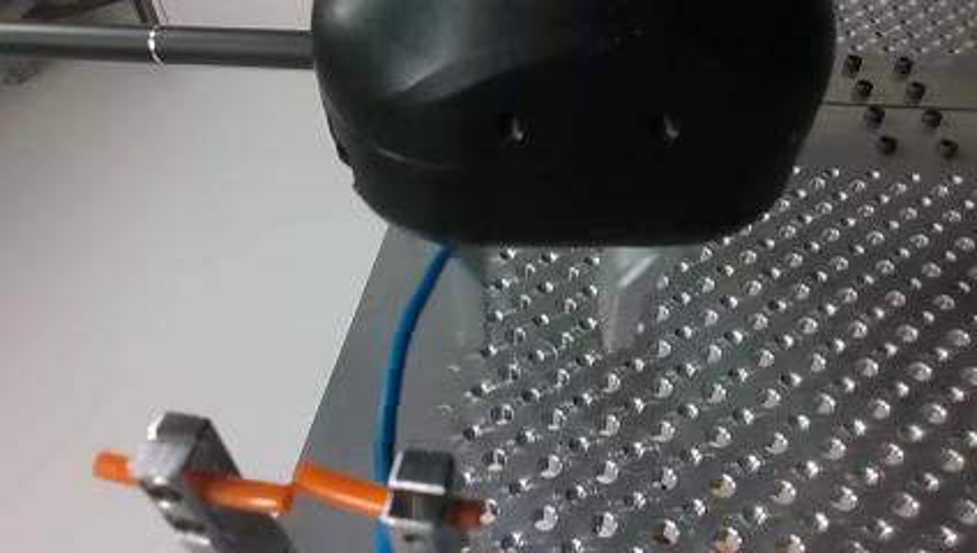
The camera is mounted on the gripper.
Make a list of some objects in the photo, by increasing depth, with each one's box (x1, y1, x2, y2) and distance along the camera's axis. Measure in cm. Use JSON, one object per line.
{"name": "black screw", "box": [936, 138, 959, 159], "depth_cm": 37.1}
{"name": "black screw", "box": [864, 106, 885, 127], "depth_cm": 39.5}
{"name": "black rod", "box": [0, 23, 311, 69], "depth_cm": 56.3}

